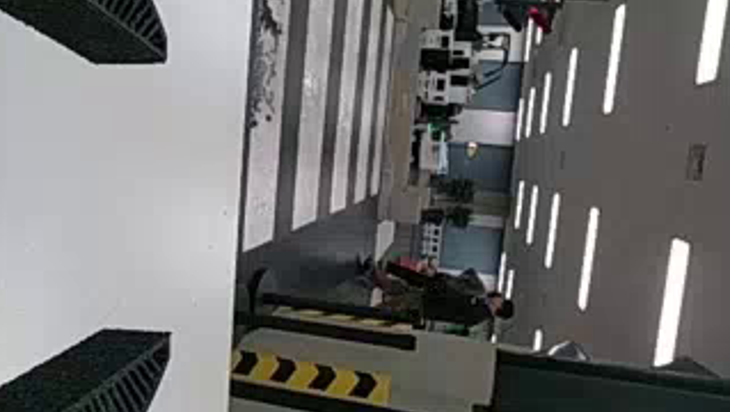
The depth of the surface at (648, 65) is 4.8 meters.
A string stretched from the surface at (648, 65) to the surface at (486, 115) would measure 8.0 meters.
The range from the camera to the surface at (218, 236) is 0.5 meters.
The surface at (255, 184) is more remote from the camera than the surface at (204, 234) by 2.0 meters.
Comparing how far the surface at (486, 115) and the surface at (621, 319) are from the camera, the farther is the surface at (486, 115).
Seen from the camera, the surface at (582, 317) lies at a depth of 6.1 meters.
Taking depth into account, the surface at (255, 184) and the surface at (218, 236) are 2.0 meters apart.
